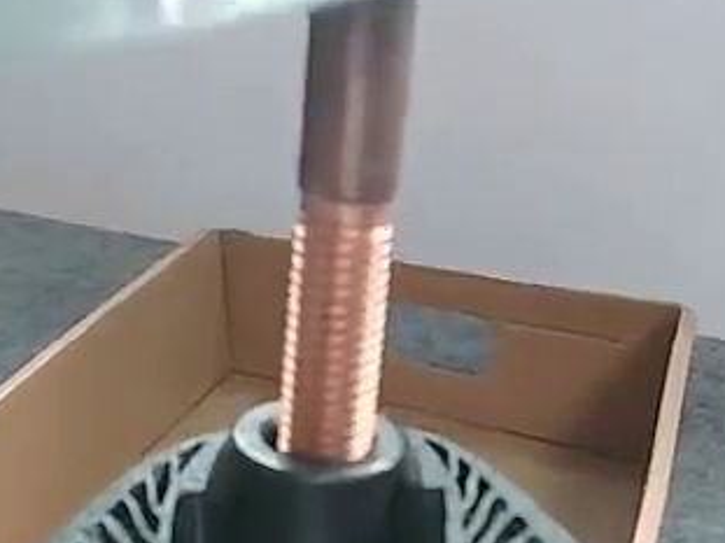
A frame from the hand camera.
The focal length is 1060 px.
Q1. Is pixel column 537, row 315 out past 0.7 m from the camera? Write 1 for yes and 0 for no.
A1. 0

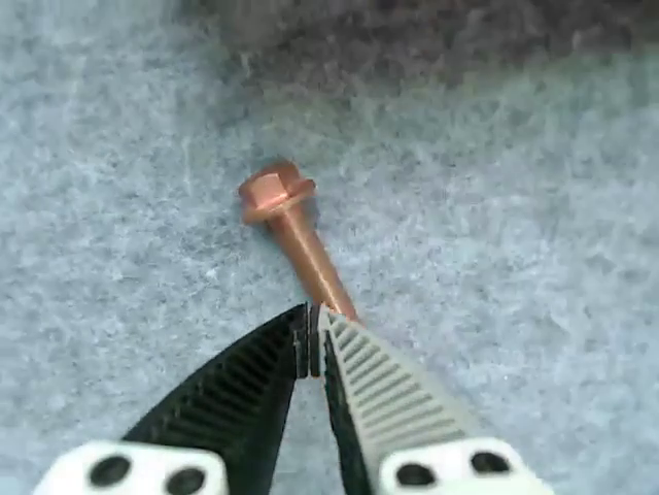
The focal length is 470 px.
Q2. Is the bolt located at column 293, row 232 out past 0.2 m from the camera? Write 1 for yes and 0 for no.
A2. 0

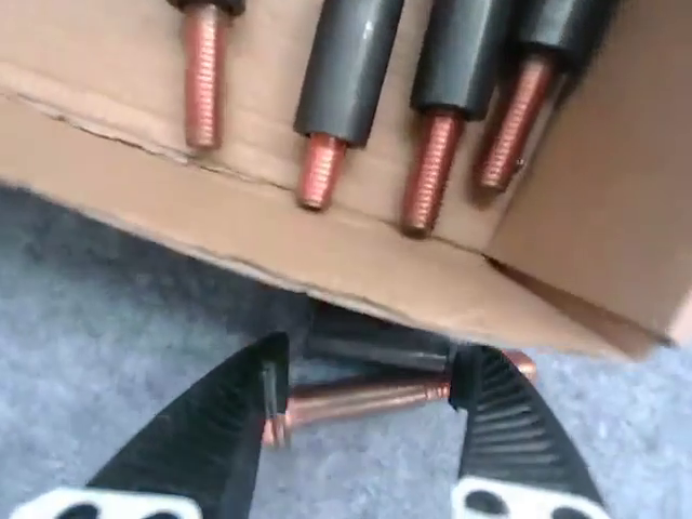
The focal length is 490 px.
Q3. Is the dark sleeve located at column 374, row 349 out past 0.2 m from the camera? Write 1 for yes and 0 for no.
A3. 0

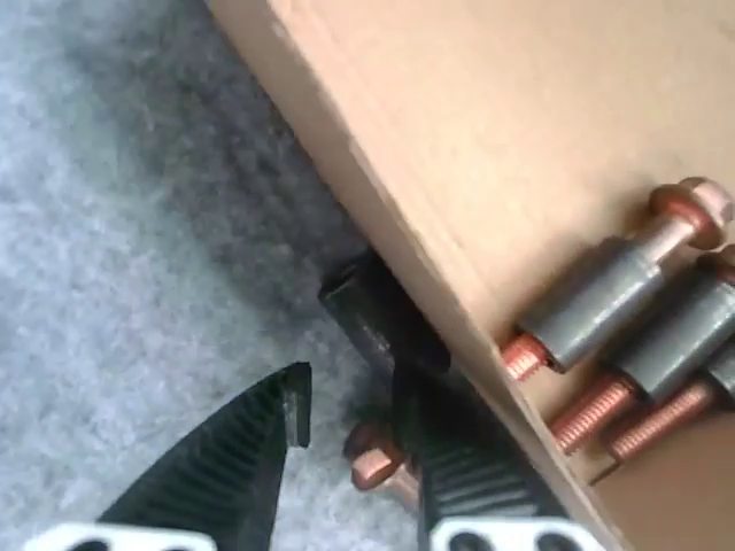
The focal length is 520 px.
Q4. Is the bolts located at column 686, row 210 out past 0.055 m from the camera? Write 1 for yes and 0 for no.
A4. 1

